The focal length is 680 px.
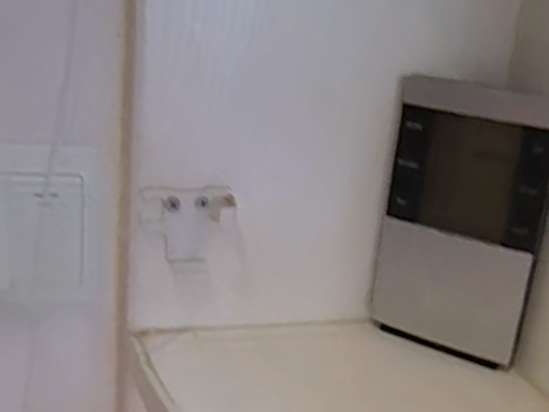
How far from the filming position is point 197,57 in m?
0.331

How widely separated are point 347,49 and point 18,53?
194 millimetres

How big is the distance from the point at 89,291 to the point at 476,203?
8.20 inches

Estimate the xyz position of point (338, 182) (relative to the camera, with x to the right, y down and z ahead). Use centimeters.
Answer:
(3.5, -1.3, 37.6)

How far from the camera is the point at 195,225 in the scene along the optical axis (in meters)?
0.356

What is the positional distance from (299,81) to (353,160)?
0.054 metres

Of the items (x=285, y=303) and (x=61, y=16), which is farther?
(x=61, y=16)

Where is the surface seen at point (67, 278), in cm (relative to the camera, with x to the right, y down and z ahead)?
(-10.9, 3.8, 36.1)

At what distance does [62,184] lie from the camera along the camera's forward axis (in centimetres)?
34.6

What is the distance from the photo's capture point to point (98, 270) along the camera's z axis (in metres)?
0.368

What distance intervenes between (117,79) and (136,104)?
1.9 centimetres

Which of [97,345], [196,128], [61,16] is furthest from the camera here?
[61,16]

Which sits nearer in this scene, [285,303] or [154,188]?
[154,188]

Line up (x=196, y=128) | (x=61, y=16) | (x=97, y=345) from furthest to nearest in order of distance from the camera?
(x=61, y=16) → (x=97, y=345) → (x=196, y=128)

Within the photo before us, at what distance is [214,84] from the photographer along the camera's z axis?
339mm

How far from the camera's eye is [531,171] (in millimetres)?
329

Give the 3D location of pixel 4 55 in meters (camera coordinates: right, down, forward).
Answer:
(-0.155, -0.086, 0.397)

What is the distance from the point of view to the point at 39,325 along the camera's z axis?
0.367 metres

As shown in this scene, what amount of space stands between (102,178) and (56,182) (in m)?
0.023

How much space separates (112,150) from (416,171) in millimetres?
159

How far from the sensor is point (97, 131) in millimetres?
344

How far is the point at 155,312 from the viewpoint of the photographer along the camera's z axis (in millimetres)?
364

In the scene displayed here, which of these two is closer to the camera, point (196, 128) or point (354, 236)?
point (196, 128)
